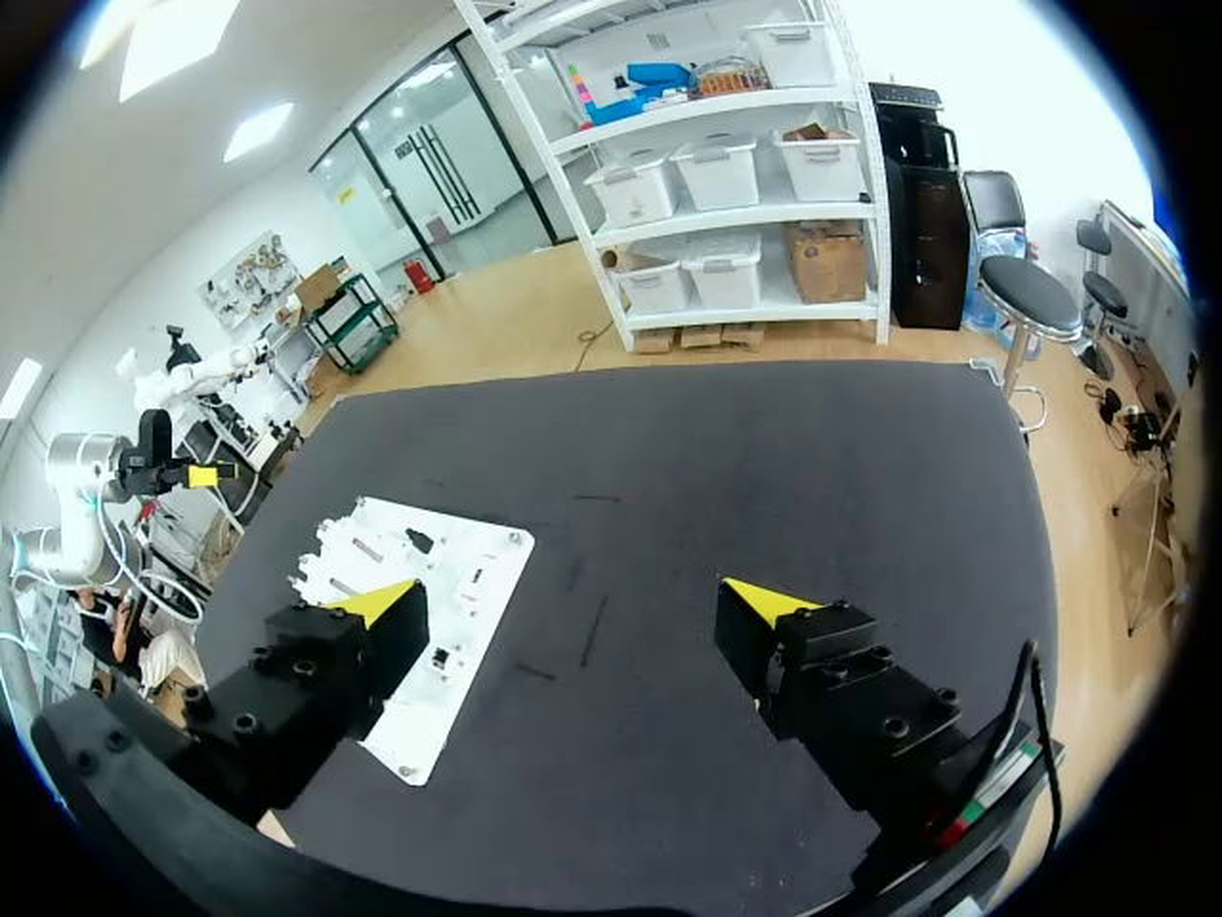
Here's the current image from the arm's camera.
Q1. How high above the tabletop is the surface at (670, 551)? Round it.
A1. 0 centimeters

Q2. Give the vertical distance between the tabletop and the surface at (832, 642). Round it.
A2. 19 centimeters

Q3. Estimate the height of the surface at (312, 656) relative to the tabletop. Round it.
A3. 24 centimeters

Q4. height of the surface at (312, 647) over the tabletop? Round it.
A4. 24 centimeters

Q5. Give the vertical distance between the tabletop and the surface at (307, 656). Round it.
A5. 24 centimeters

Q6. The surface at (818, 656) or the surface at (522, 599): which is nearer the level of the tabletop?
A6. the surface at (522, 599)

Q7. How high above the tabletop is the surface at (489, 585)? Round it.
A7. 3 centimeters

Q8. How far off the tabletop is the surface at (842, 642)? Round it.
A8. 19 centimeters

